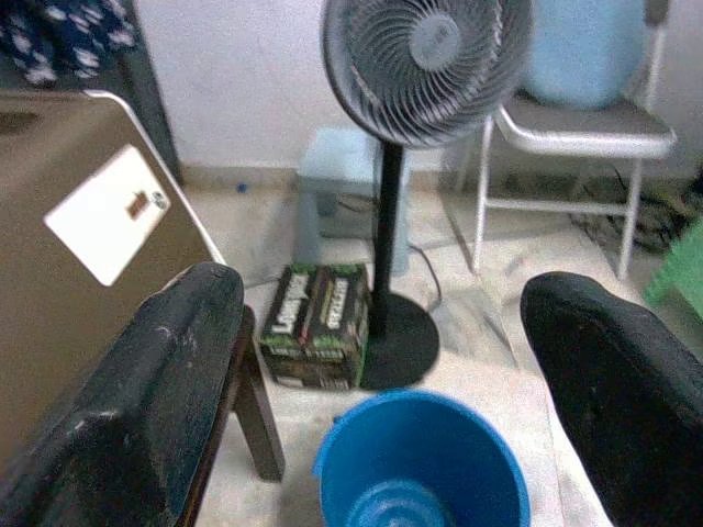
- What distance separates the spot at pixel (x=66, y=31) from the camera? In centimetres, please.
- 77.3 centimetres.
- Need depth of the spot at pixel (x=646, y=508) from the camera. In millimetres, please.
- The depth is 65 millimetres.
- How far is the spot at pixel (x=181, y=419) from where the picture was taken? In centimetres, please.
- I'd say 7.0 centimetres.
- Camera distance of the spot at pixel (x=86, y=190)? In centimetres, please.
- 26.7 centimetres or so.
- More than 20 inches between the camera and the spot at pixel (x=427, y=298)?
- yes
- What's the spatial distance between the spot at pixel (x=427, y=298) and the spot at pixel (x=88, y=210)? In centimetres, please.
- roughly 94.2 centimetres
